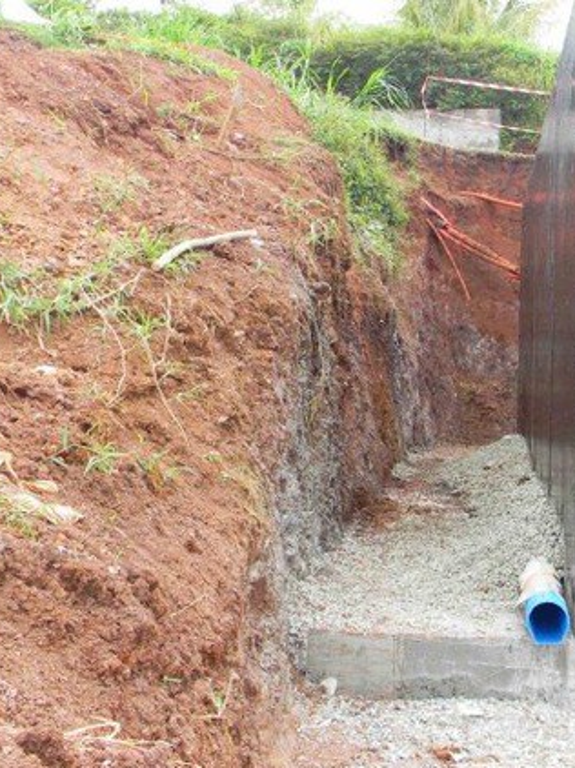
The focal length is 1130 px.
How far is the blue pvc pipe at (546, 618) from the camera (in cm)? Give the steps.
Endpoints: (546, 591), (546, 646)
Actual size ≈ 21.3 cm
Apparent size = 646 − 591 = 55 px
Depth = focal length × actual size / apparent size = 1130 × 21.3 / 55 = 437.6 cm
